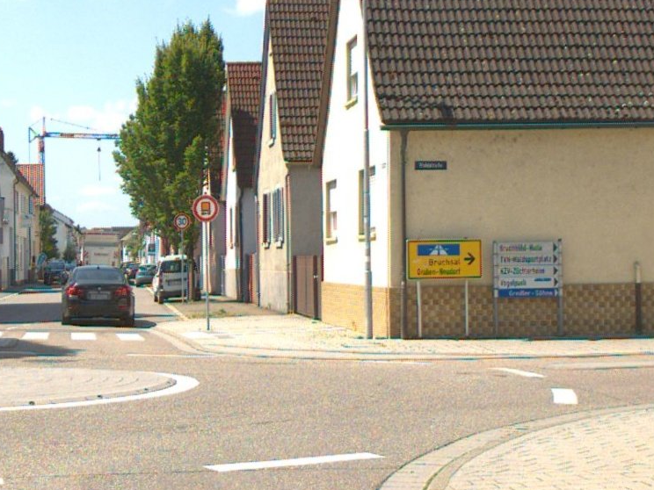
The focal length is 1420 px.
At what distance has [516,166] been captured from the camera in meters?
26.7

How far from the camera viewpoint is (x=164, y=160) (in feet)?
173

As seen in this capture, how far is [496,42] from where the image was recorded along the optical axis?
2787 cm

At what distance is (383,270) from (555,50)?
5.31 meters

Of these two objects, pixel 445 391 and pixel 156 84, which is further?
pixel 156 84

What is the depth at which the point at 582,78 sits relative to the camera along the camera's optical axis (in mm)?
27535

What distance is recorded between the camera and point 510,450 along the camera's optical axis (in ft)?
36.7

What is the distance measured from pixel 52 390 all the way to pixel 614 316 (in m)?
14.6

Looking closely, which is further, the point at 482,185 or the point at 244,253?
the point at 244,253

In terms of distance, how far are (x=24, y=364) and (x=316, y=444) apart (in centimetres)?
945

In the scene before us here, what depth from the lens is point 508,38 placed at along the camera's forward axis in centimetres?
2799

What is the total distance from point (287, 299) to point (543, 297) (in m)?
15.1

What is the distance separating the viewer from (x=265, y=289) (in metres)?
46.0

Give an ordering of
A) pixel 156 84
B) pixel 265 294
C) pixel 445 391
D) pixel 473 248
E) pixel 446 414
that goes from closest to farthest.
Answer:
pixel 446 414, pixel 445 391, pixel 473 248, pixel 265 294, pixel 156 84

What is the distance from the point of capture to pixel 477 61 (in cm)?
2749

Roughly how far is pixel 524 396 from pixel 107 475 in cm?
662

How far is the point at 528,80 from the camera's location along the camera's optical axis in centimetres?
2731

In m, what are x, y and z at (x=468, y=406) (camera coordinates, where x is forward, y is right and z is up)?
(14.45, 1.42, -1.55)

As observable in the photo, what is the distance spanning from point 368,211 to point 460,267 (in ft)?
10.3

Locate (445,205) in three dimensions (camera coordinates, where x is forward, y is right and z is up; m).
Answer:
(26.54, 2.17, 0.71)

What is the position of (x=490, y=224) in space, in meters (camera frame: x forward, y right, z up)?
(26.68, 3.03, 0.37)

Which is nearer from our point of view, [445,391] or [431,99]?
[445,391]

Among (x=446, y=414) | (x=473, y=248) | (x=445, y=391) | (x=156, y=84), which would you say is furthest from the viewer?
(x=156, y=84)
